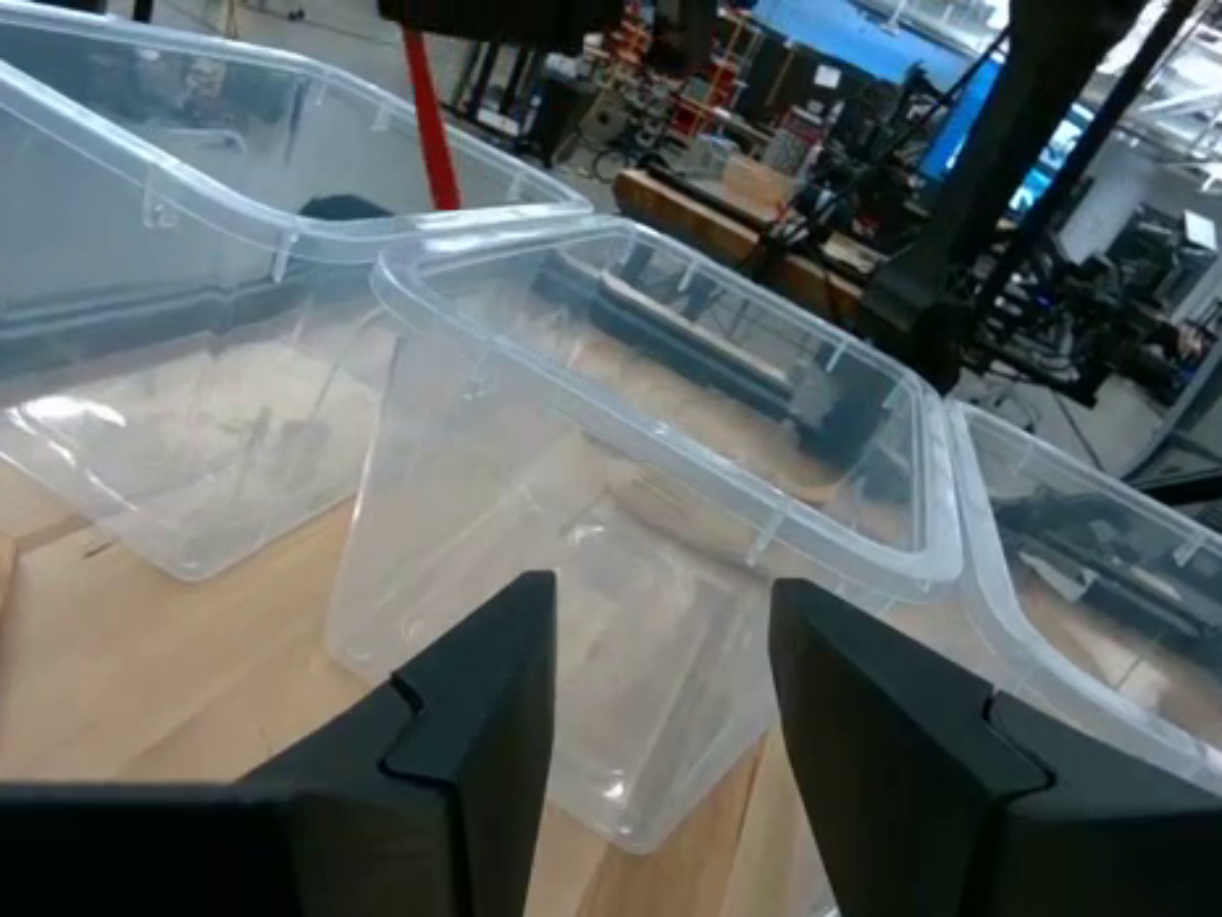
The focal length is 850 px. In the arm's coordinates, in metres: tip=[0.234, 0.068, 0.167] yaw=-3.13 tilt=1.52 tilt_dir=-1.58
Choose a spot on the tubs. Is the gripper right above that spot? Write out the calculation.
Tubs: at (660, 697)
Where the gripper would land: below the picture
Offset right in the picture ≈ 0.048 m
Offset up in the picture ≈ 0.112 m
Picture right, in the arm's axes = (cos(yaw), sin(yaw)) = (cos(-3.13), sin(-3.13)) = (-1.000, -0.012)
Picture up, in the arm's axes = (-sin(yaw), cos(yaw)) = (0.012, -1.000)
Move = offset right × picture right + offset up × picture up = 0.048 × (-1.000, -0.012) + 0.112 × (0.012, -1.000) = (-0.047, -0.113) m
Goal = tip + move = (0.234, 0.068) + (-0.047, -0.113) = (0.187, -0.045) m
Distance to move = √((-0.047)² + (-0.113)²) = 0.122 m
Lined up (within 0.02 m)? 0.122 ≥ 0.02, so no
